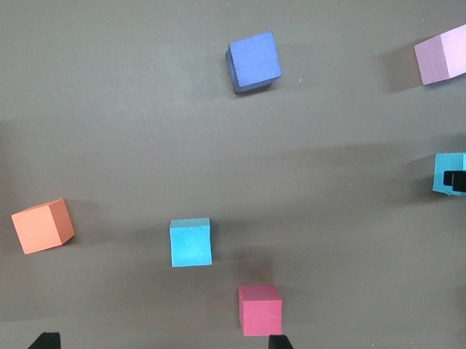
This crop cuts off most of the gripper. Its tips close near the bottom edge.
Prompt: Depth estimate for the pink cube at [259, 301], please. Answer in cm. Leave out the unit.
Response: 52.4

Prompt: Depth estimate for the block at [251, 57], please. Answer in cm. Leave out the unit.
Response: 46.3

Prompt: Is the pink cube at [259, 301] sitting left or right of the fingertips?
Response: right

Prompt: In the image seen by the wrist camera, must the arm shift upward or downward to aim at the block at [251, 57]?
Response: up

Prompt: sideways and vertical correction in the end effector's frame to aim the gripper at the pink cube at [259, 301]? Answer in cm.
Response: right by 11.6 / down by 10.6

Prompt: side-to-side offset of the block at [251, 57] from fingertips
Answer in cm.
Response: right by 9.3

